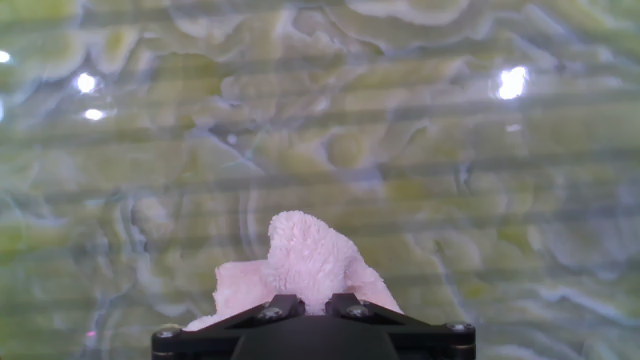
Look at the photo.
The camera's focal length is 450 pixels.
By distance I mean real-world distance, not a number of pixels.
Let me check the distance from pixel [144, 196] to pixel [69, 168]. Reply in plain English.
=> The straight-line distance between pixel [144, 196] and pixel [69, 168] is 0.055 metres.
please estimate depth for pixel [395, 47]
Reply in plain English.
=> From the viewpoint of this photo, pixel [395, 47] is 0.306 metres away.
the depth at pixel [559, 341]? Reply in plain English.
=> In camera coordinates, pixel [559, 341] has a depth of 0.331 metres.
Find the real distance, not the image one, between pixel [391, 106] and pixel [395, 47]. Reply in plain English.
=> The vector from pixel [391, 106] to pixel [395, 47] has a length of 0.039 metres.
For this image, determine the depth of pixel [391, 106]. Reply in plain English.
=> Seen from the camera, pixel [391, 106] lies at a depth of 0.311 metres.
Report the depth value at pixel [144, 196]. Reply in plain English.
=> As far as I can tell, pixel [144, 196] is 0.320 metres from the camera.
From pixel [559, 341], how far is pixel [380, 236]? Reply in plain English.
=> The 3D distance between pixel [559, 341] and pixel [380, 236] comes to 0.152 metres.
Work out how far pixel [69, 168] is from the camera's viewpoint. Reply in plain English.
=> Pixel [69, 168] has a depth from the camera of 0.317 metres.
